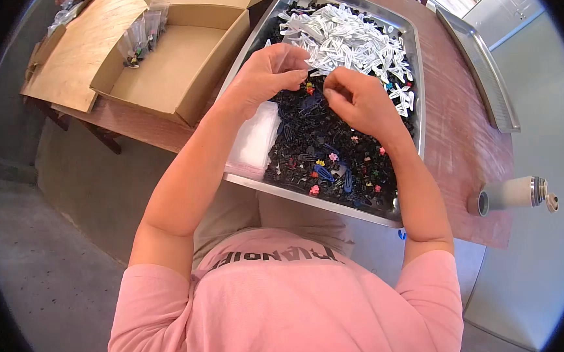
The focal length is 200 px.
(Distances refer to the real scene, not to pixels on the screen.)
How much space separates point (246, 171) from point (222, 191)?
0.221m

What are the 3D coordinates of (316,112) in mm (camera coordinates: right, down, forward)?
(61, -113, 343)

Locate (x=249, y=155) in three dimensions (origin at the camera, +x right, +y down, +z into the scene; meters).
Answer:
(-0.054, -0.034, 0.327)

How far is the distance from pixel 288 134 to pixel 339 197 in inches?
5.50

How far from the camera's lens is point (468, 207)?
34.4cm

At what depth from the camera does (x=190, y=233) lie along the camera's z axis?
268 mm

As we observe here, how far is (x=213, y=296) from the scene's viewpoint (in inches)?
7.71

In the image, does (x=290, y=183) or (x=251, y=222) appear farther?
(x=251, y=222)

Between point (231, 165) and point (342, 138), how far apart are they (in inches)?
7.72

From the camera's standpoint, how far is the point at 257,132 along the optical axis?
1.098 feet

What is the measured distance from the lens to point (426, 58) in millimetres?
397

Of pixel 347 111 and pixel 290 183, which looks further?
pixel 290 183

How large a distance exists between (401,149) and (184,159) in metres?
0.284

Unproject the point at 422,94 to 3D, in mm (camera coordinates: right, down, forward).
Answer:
(304, -179, 332)

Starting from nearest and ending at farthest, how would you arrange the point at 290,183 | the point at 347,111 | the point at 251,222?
the point at 347,111 < the point at 290,183 < the point at 251,222

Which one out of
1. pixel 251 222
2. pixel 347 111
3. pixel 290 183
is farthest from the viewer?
pixel 251 222

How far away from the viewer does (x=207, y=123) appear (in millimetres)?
230

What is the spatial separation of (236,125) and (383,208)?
11.68 inches

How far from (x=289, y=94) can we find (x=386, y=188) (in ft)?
0.819

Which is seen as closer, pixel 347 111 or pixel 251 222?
pixel 347 111

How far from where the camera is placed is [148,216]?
237mm

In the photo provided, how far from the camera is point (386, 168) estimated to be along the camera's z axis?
0.332 metres

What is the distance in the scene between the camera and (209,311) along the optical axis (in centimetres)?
17.3
